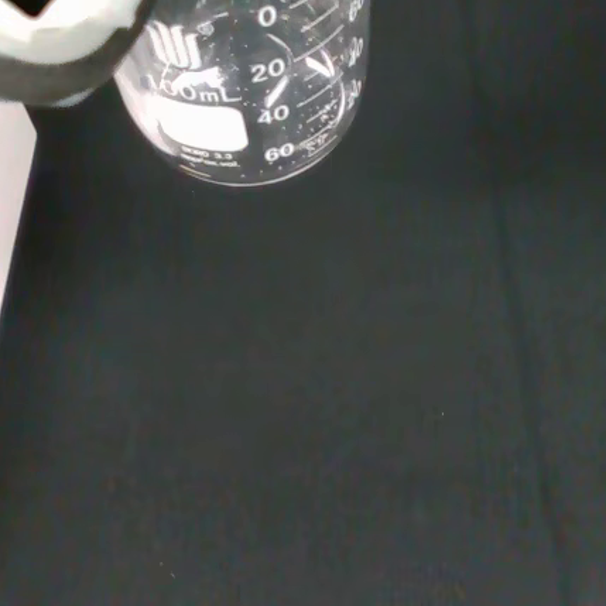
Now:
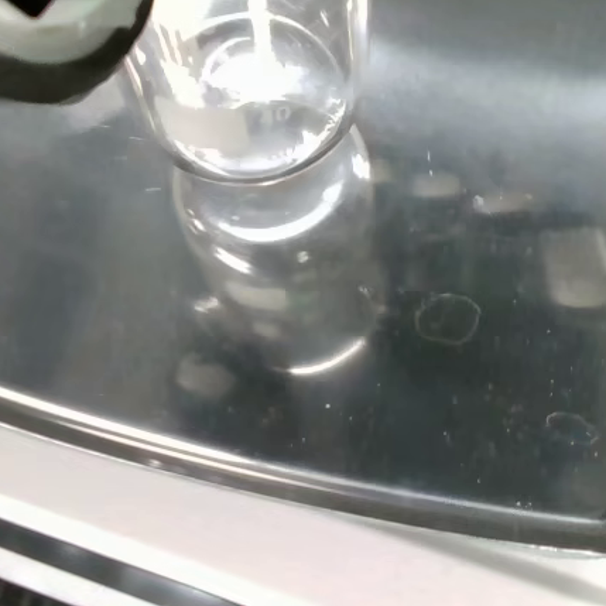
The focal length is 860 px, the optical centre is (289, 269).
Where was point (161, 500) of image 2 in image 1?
out of view
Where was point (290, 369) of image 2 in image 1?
out of view
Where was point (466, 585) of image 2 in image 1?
out of view
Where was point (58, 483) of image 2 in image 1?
out of view
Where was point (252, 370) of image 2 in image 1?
out of view
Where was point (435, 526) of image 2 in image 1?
out of view
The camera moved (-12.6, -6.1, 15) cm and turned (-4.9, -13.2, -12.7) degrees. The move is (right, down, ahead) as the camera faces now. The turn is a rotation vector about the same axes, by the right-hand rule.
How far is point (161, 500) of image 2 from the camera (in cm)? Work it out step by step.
Match in image 1: out of view, so can't triangulate
Depth ≈ 17.9 cm
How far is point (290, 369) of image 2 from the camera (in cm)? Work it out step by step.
Match in image 1: out of view, so can't triangulate
Depth ≈ 17.6 cm
